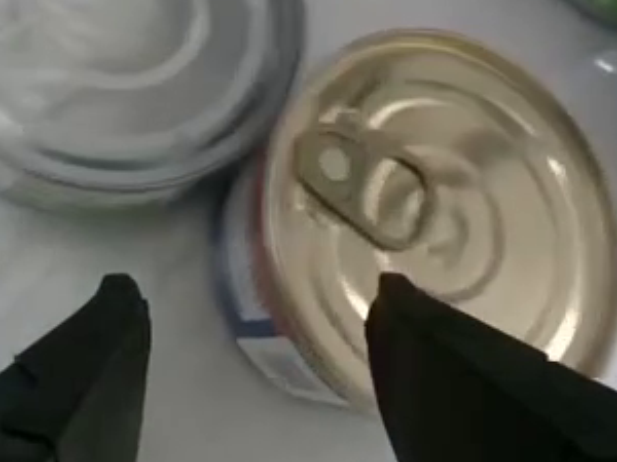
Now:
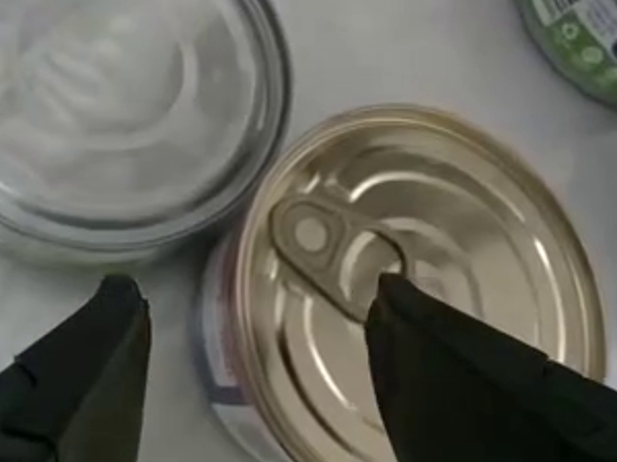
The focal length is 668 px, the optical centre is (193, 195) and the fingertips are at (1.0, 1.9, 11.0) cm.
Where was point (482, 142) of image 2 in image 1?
[497, 65]
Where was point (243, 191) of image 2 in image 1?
[264, 124]
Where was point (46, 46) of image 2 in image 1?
out of view
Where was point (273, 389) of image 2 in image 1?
[305, 316]
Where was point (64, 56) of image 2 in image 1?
out of view
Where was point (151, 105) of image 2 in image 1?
[163, 38]
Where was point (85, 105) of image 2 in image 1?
[95, 41]
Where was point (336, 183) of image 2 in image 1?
[356, 111]
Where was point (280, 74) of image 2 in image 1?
[292, 0]
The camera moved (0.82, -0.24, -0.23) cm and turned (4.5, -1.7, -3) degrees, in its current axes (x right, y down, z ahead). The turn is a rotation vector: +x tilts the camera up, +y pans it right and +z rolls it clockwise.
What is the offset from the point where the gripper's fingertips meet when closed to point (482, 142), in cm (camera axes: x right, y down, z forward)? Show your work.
Match in image 1: (497, 65)
Lens distortion: small
Corrected for the turn = (497, 65) rotated by (-4.5, 1.7, 3) degrees = (523, 134)
Shift in x = 523 - 482 = 41 px
Pixels from centre = 523 - 193 = 330 px
Depth = (focal length * move right - pixels from centre * move ahead) / shift = (668 * 0.82 - 330 * (-0.23)) / 41 = (547.76 - (-75.9)) / 41 = 623.66 / 41 = 15.2 cm
Right of the camera = (x - centre x) * depth / focal length = (482 - 193) * 15.2 / 668 = 6.6 cm
Down from the camera = (y - centre y) * depth / focal length = (142 - 195) * 15.2 / 668 = -1.2 cm
Offset = (right, down, depth) - fingertips = (6.6, -1.2, 15.2) - (1.0, 1.9, 11.0) = (5.6, -3.1, 4.2) cm
Is that point where the fingertips would close? no
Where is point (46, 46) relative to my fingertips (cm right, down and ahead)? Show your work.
Match in image 1: out of view, so can't triangulate
Depth by eye: about 14.2 cm
Right of the camera = (x - centre x) * depth / focal length = (46 - 193) * 14.2 / 668 = -3.1 cm
Down from the camera = (y - centre y) * depth / focal length = (46 - 195) * 14.2 / 668 = -3.2 cm
Offset = (right, down, depth) - fingertips = (-3.1, -3.2, 14.2) - (1.0, 1.9, 11.0) = (-4.1, -5.1, 3.2) cm
Is that point where the fingertips would close? no
